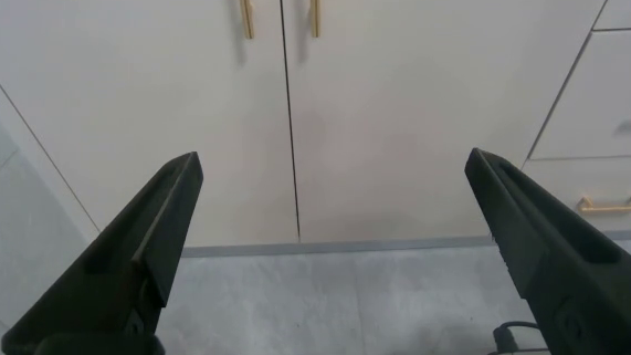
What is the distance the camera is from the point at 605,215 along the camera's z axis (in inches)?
29.19

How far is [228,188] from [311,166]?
0.148 metres

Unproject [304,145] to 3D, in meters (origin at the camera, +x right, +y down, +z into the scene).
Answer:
(-0.018, -0.050, 0.569)

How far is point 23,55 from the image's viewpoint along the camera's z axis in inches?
17.40

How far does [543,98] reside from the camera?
542 mm

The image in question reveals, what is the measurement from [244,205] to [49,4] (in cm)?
39.0

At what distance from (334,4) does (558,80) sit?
34.7 cm

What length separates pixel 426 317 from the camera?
0.729 m

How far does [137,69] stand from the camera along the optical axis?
0.464 m

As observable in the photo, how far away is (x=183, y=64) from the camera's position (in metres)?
0.464

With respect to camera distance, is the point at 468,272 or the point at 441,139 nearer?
the point at 441,139

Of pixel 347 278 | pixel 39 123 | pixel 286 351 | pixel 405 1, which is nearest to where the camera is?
pixel 405 1

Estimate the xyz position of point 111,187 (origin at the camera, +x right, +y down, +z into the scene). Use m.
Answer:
(-0.344, 0.017, 0.598)

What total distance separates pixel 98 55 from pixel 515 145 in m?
0.631

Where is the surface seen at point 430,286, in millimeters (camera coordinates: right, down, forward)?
(246, 235, 778)

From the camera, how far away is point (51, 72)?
45.8cm

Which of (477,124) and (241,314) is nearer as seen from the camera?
(477,124)

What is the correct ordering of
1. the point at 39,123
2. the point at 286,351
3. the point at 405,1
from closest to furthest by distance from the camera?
1. the point at 405,1
2. the point at 39,123
3. the point at 286,351

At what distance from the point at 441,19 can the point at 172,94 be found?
0.364m

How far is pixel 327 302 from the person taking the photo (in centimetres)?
75.1

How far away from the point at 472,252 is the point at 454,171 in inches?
12.08

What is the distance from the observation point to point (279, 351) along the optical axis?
0.682 m
